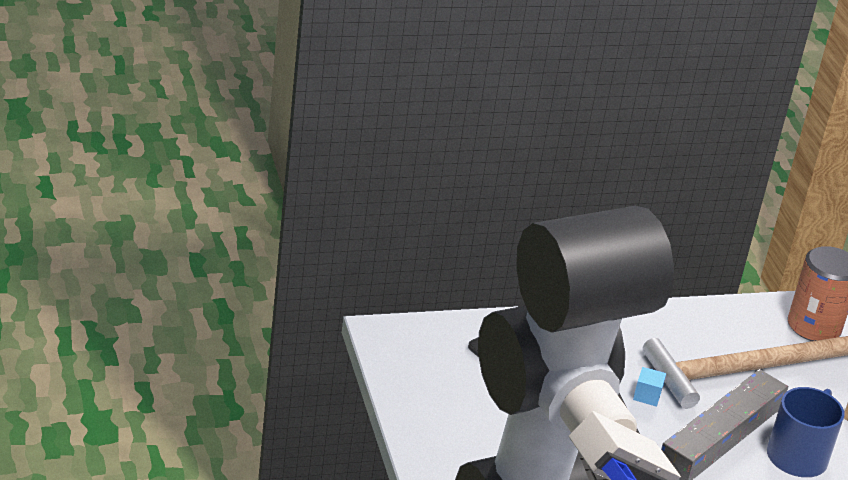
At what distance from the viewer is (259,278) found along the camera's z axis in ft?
11.71

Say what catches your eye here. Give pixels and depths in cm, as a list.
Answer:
- cube [649,386]: 222.9 cm
- mug [805,431]: 212.8 cm

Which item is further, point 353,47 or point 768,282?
point 768,282

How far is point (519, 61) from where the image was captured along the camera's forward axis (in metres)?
2.56

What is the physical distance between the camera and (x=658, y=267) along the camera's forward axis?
165.3 cm

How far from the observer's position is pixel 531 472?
181.6 cm

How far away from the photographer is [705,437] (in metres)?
2.15

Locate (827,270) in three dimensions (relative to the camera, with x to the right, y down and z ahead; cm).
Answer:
(52.3, 4.0, 233.7)

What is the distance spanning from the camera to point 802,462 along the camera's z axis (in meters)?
2.15

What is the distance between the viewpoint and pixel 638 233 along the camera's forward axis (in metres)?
1.66

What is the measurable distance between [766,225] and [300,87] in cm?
171.8

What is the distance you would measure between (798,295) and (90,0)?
98.41 inches

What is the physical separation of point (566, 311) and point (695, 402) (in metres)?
0.67

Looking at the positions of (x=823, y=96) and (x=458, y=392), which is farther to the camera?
(x=823, y=96)

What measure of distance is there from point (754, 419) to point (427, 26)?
0.71 metres

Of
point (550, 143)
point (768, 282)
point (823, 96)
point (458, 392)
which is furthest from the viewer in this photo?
point (768, 282)

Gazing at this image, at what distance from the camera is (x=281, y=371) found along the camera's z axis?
110.19 inches

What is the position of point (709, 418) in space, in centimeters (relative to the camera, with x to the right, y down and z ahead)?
(34.5, 21.6, 217.8)
